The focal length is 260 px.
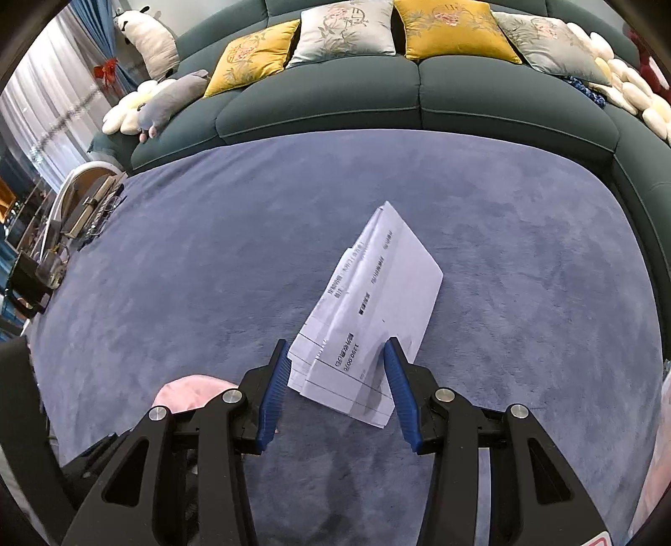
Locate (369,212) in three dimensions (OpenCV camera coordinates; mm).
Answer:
(28, -61, 223)

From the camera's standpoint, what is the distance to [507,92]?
454 millimetres

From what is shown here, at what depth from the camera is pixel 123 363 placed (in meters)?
0.20

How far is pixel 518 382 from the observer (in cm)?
12.7

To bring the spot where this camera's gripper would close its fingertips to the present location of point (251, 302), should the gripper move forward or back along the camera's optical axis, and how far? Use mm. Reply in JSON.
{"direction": "forward", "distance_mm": 73}

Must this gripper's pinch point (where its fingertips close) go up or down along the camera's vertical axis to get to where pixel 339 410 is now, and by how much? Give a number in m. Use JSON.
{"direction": "down", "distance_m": 0.020}

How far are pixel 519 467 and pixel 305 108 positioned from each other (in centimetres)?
85.1

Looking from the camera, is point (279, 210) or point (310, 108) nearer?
point (279, 210)

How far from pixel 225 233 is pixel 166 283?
0.289 feet

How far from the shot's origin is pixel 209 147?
32.34 inches

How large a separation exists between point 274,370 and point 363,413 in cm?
5.3

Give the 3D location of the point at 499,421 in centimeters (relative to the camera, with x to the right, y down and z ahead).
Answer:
(5.6, 4.8, 6.7)

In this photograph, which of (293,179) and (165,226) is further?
(165,226)

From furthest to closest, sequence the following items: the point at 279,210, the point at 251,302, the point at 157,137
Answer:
the point at 157,137, the point at 279,210, the point at 251,302

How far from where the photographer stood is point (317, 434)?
0.14m

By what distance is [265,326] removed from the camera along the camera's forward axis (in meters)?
0.19

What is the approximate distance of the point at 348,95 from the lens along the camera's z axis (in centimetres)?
60.9

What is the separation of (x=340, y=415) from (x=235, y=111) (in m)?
0.97

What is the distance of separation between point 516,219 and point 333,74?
2.521 ft

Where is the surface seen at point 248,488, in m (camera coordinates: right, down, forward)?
(-0.061, 0.140, 0.127)

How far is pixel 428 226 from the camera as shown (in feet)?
0.66

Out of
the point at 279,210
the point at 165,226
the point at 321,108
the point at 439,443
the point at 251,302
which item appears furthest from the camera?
the point at 321,108

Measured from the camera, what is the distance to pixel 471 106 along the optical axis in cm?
51.4

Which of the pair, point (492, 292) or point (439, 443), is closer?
point (439, 443)

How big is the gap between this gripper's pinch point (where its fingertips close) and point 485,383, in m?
0.09

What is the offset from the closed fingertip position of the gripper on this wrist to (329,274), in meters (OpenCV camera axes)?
(-0.007, -0.042, 0.070)

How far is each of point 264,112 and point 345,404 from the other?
876mm
